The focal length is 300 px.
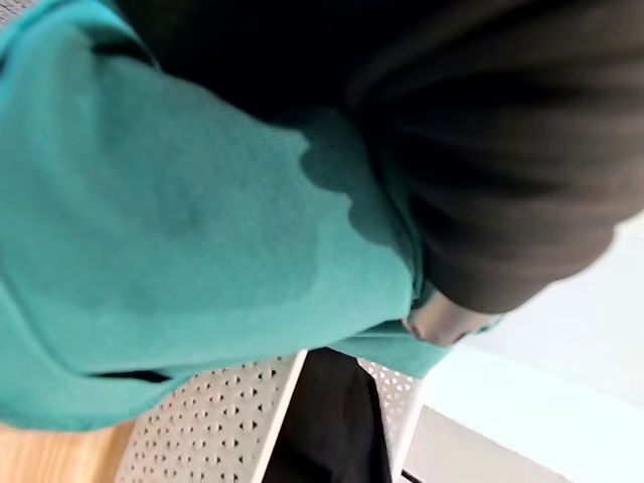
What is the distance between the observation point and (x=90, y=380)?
0.076m

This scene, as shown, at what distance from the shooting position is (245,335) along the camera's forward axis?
0.070 metres

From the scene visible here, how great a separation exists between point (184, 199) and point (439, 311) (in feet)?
0.248

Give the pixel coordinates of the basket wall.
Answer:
(202, 428)

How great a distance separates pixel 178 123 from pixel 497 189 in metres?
0.066

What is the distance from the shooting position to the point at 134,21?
2.56 inches

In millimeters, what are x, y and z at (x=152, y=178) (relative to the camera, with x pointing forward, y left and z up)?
(60, 35, 14)

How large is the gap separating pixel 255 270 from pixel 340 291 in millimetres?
22

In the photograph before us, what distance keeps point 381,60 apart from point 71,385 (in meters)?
0.102

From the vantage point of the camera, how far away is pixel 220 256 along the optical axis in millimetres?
65

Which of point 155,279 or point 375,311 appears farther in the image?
point 375,311

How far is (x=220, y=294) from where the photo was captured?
65mm

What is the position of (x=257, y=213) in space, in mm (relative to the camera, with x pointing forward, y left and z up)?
(67, 16, 8)

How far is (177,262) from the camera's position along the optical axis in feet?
0.204

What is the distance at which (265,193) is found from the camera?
6.8 centimetres

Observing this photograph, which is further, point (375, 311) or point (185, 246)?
point (375, 311)

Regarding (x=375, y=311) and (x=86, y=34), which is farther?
(x=375, y=311)

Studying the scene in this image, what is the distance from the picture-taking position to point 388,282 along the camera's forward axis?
84mm
